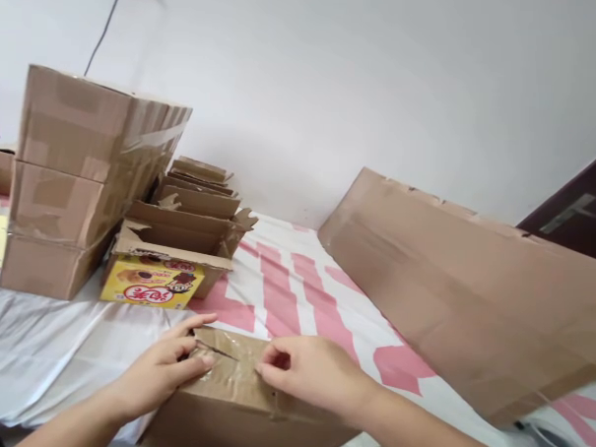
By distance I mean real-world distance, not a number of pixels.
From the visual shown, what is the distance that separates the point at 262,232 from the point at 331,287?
1.259ft

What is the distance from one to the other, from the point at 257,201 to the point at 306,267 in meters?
0.549

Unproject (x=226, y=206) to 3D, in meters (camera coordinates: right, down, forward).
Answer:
(-0.192, -0.059, 0.788)

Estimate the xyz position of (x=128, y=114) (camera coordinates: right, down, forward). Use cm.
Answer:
(-19.5, -16.6, 32.8)

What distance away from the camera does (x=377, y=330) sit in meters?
0.821

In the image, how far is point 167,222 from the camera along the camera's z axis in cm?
58.3

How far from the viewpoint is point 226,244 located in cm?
61.7

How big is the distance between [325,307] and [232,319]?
11.75 inches

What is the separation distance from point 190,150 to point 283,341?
3.797 feet

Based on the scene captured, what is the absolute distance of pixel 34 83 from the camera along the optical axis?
0.285 metres

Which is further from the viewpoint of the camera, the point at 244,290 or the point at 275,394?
the point at 244,290

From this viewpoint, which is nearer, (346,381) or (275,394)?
(346,381)

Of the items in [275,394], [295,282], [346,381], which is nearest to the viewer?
[346,381]

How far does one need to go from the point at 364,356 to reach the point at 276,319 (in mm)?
212

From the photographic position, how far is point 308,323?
0.711 metres

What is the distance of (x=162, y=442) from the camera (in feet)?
1.012

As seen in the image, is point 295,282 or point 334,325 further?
point 295,282

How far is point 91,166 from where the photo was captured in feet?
1.131

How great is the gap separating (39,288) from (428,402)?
2.524ft

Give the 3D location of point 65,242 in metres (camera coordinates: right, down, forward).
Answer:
(-0.340, 0.035, 0.392)

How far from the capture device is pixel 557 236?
1.885 m

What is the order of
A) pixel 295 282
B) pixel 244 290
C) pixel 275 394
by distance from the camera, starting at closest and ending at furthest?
1. pixel 275 394
2. pixel 244 290
3. pixel 295 282

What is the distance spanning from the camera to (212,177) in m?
1.070
